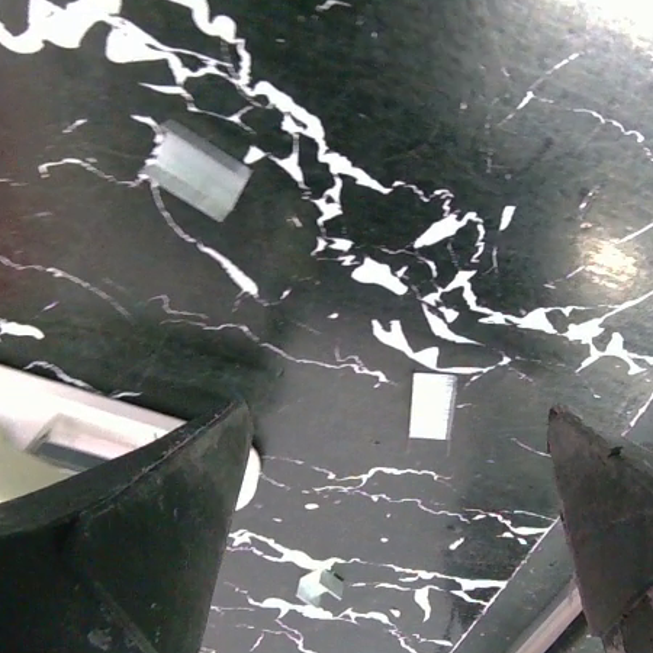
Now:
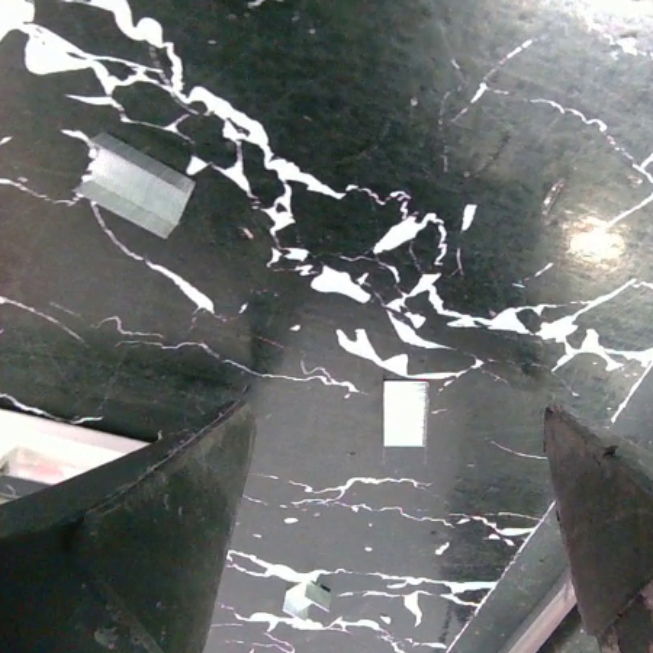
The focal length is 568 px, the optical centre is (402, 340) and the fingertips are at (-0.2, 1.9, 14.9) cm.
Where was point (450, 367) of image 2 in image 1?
[478, 363]
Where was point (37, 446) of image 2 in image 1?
[77, 416]
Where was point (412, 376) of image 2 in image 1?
[441, 369]
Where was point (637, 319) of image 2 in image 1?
out of view
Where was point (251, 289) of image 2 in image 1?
[295, 276]
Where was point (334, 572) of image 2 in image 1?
[349, 561]
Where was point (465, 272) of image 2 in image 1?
[499, 270]
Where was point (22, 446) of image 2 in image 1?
[63, 415]
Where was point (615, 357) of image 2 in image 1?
[638, 362]
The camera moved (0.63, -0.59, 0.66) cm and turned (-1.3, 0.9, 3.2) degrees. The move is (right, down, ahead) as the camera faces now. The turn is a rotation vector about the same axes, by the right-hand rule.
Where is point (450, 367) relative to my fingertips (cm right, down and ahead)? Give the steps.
In image 1: (478, 363)
Lens distortion: small
With the camera's turn undone = (478, 363) rotated by (1.3, -0.9, -3.2) degrees = (470, 346)
Shift in y = 346 - 367 = -21 px
Pixels from centre = 346 - 340 = 6 px
Depth = (focal length * move down - pixels from centre * move ahead) / shift = (568 * (-0.59) - 6 * 0.66) / (-21) = (-335.12 - 3.96) / (-21) = -339.08 / (-21) = 16.1 cm
Right of the camera = (x - centre x) * depth / focal length = (450 - 402) * 16.1 / 568 = 1.4 cm
Down from the camera = (y - centre y) * depth / focal length = (367 - 340) * 16.1 / 568 = 0.8 cm
Offset = (right, down, depth) - fingertips = (1.4, 0.8, 16.1) - (-0.2, 1.9, 14.9) = (1.6, -1.1, 1.2) cm
Between the fingers? no
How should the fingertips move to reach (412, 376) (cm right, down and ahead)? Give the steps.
In image 1: (441, 369)
Lens distortion: small
With the camera's turn undone = (441, 369) rotated by (1.3, -0.9, -3.2) degrees = (433, 354)
Shift in y = 354 - 376 = -22 px
Pixels from centre = 354 - 340 = 14 px
Depth = (focal length * move down - pixels from centre * move ahead) / shift = (568 * (-0.59) - 14 * 0.66) / (-22) = (-335.12 - 9.24) / (-22) = -344.36 / (-22) = 15.7 cm
Right of the camera = (x - centre x) * depth / focal length = (412 - 402) * 15.7 / 568 = 0.3 cm
Down from the camera = (y - centre y) * depth / focal length = (376 - 340) * 15.7 / 568 = 1.0 cm
Offset = (right, down, depth) - fingertips = (0.3, 1.0, 15.7) - (-0.2, 1.9, 14.9) = (0.5, -0.9, 0.8) cm
Between the fingers? maybe
